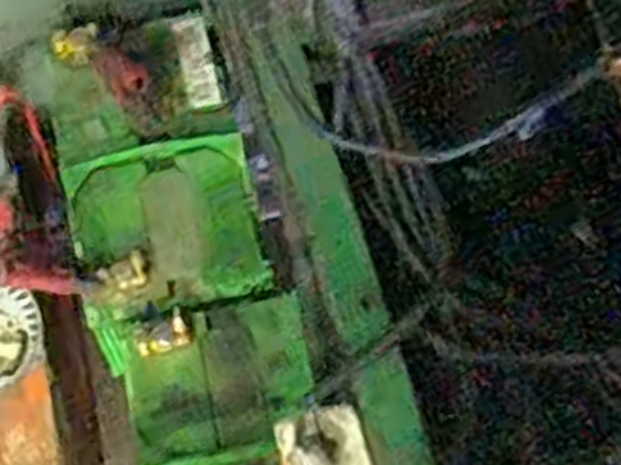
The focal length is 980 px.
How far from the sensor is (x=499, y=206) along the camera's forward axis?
706 millimetres

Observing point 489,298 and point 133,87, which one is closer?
point 489,298

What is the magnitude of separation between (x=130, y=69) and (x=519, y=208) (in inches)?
16.22

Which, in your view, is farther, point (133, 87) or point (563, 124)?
point (133, 87)

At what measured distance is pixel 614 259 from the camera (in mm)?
680

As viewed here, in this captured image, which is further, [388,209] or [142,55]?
[142,55]

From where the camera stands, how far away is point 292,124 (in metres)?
0.731

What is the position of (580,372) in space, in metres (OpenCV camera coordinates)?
(0.183, 0.096, 0.688)

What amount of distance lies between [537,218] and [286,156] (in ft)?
0.612

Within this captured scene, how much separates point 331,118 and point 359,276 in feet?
0.406

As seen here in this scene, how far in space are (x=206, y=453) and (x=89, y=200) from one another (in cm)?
25.4

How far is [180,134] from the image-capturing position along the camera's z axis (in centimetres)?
92.4

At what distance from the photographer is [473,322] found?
0.711 metres

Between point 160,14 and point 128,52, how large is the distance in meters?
0.062

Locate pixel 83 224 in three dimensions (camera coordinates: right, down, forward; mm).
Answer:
(-209, -7, 879)

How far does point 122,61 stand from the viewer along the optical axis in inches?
36.50

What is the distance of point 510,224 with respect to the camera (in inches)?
27.74

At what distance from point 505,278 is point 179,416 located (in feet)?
0.981

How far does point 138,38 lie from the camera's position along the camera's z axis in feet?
3.168

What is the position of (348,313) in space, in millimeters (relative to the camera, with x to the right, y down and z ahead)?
(27, 59, 722)

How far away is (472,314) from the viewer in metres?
0.712
